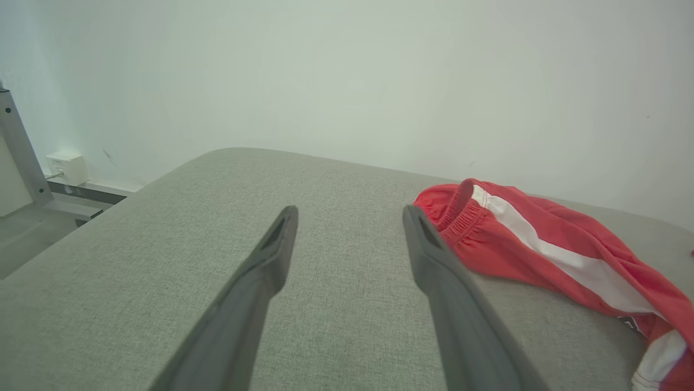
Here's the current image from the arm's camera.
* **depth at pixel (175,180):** 15 inches
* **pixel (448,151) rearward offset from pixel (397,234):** 14 inches
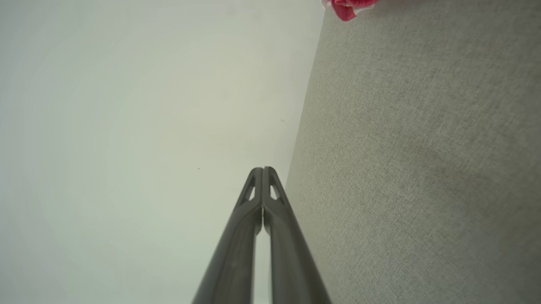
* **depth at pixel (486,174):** 4 inches
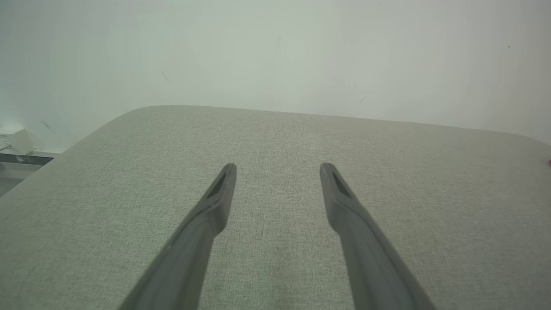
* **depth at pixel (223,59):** 23 inches
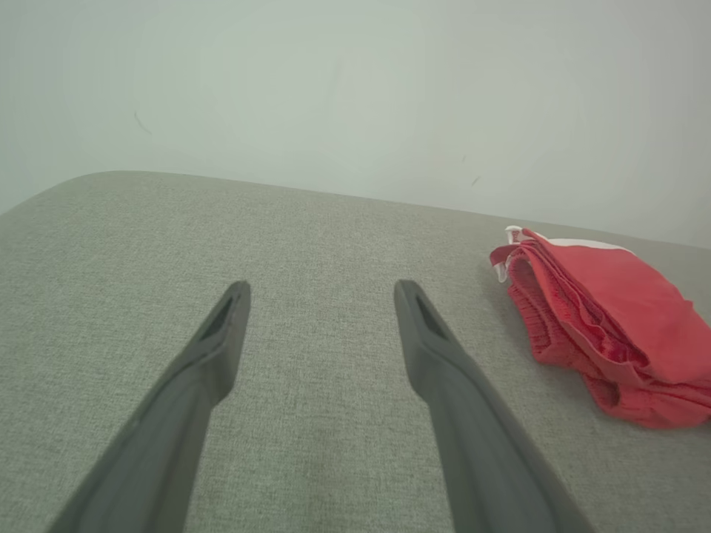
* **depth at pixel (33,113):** 21 inches
